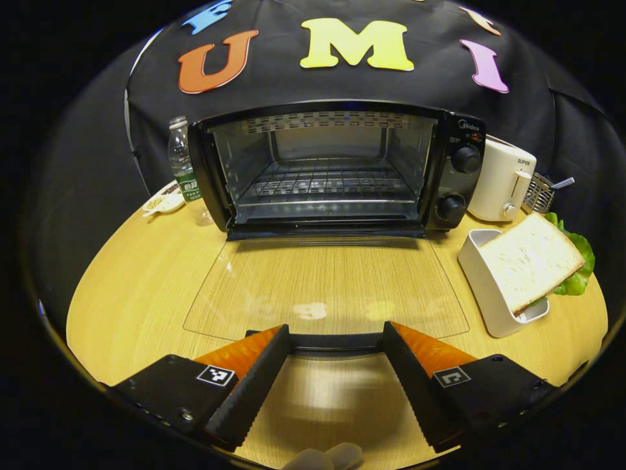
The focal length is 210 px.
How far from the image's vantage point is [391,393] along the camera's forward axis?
10.9cm

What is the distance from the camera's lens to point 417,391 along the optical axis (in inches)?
2.50

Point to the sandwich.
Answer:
[535,262]

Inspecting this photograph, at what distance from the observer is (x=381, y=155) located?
38.1 centimetres

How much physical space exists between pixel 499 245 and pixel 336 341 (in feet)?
0.68

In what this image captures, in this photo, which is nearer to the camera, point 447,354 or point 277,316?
point 447,354

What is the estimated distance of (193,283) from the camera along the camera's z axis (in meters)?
0.23

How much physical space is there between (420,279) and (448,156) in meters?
0.16

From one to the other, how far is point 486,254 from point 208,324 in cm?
31.5

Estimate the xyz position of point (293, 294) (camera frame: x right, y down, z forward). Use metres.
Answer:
(-0.021, 0.070, 0.210)

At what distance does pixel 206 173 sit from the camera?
21.3cm

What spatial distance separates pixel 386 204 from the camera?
9.92 inches

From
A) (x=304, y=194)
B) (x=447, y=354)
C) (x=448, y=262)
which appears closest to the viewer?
(x=447, y=354)

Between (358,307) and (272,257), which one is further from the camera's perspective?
(272,257)

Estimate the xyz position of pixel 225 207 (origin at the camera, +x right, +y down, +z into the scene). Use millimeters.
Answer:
(-114, -41, 252)

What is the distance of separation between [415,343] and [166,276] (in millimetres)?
312

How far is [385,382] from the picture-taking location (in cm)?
11.8

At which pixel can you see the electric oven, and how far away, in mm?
(343, 170), 362 mm

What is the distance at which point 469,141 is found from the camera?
151 millimetres
